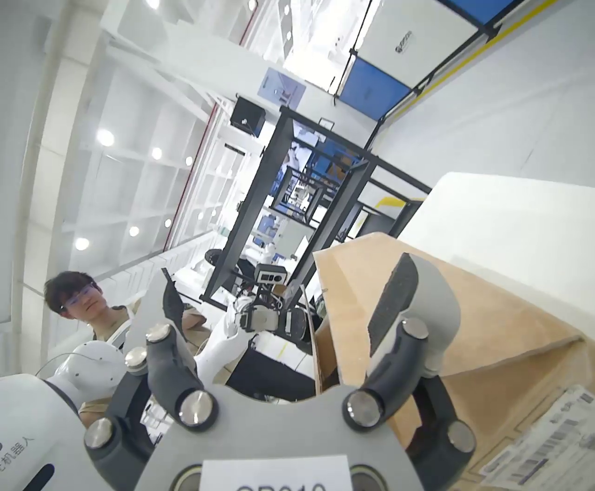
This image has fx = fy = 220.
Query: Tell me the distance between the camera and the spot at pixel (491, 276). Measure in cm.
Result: 31.3
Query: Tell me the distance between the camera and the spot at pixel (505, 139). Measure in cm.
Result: 117.1
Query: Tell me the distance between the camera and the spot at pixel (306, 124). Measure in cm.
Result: 71.5
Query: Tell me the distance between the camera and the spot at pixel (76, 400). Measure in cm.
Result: 43.7
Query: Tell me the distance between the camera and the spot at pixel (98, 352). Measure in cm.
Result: 50.9
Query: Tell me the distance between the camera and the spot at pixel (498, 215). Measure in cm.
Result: 34.2
